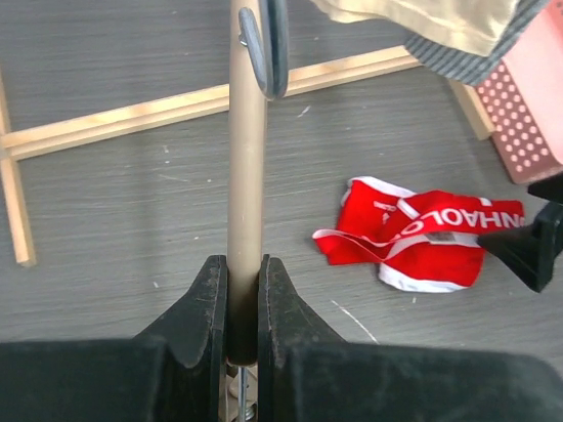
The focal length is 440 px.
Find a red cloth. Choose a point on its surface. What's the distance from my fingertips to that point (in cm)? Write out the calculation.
Where the fingertips would meet: at (237, 268), depth ≈ 14.9 cm
Red cloth: at (403, 230), depth ≈ 47.2 cm
Forward = object depth - fingertip depth = 47.2 - 14.9 = 32.3 cm
Right of the fingertips ≈ 17.2 cm
Down from the fingertips ≈ -0.2 cm
Straight-line distance = sqrt(forward^2 + right^2 + down^2) = sqrt(32.3^2 + 17.2^2 + (-0.2)^2) = 36.6 cm
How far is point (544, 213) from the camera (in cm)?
36.3
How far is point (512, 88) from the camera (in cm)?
53.7
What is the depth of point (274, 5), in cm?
10.0
